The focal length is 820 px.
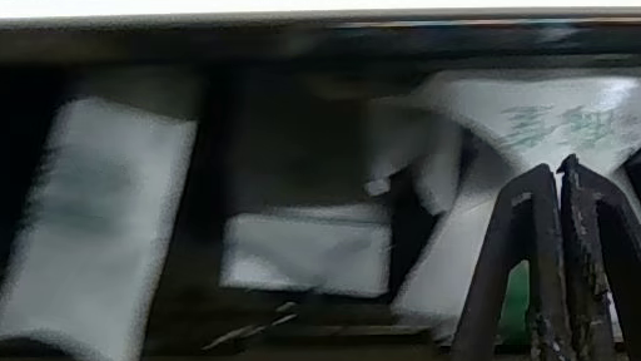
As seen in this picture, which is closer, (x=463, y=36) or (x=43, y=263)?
(x=463, y=36)

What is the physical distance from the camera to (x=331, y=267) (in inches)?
8.11

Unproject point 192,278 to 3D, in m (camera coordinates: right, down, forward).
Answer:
(-0.031, 0.025, 0.215)

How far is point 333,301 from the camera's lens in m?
0.206

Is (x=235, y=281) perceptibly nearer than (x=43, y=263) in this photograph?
No

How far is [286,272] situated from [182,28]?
2.74 inches

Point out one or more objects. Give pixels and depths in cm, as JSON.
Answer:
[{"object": "black box", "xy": [342, 188], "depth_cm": 20.5}]

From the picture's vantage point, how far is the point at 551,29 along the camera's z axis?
0.149m

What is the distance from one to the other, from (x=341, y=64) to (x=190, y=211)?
0.071 m

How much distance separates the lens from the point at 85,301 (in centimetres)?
17.4

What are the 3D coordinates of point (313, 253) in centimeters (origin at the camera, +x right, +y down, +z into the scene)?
(-0.1, 1.8, 20.7)

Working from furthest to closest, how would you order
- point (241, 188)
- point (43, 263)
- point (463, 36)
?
point (241, 188) > point (43, 263) > point (463, 36)

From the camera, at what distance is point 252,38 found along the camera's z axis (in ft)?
0.530

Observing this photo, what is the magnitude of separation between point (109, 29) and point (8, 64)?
21 millimetres

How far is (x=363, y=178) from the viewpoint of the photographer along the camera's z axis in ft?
0.668

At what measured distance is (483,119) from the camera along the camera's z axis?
16.6 centimetres

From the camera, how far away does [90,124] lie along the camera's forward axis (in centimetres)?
17.8
